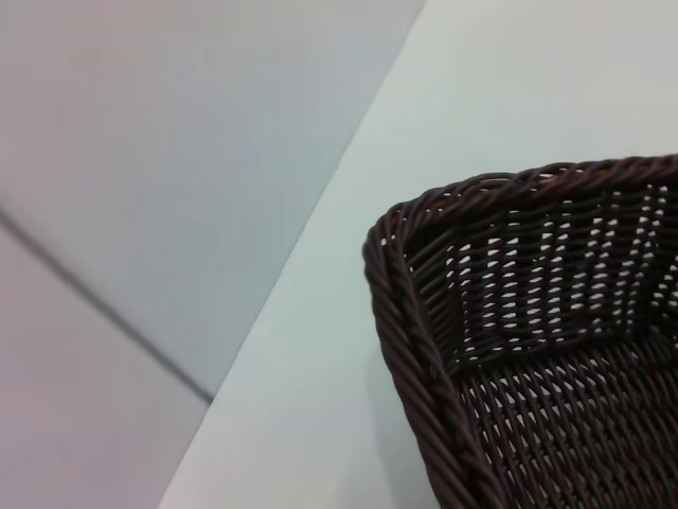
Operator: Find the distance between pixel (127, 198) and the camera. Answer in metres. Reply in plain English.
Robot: The range from the camera to pixel (127, 198) is 0.353 metres.
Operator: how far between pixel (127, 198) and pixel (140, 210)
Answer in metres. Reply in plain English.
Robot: The 3D distance between pixel (127, 198) and pixel (140, 210) comes to 0.011 metres.
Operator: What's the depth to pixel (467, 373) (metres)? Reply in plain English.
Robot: Pixel (467, 373) lies at roughly 0.376 metres from the camera.
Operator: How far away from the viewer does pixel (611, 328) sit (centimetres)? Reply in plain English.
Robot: Measured from the camera, pixel (611, 328) is 38.1 centimetres away.
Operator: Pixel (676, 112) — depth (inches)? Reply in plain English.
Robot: From the lens, pixel (676, 112) is about 18.0 inches away.
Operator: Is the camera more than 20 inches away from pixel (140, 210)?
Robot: Nope
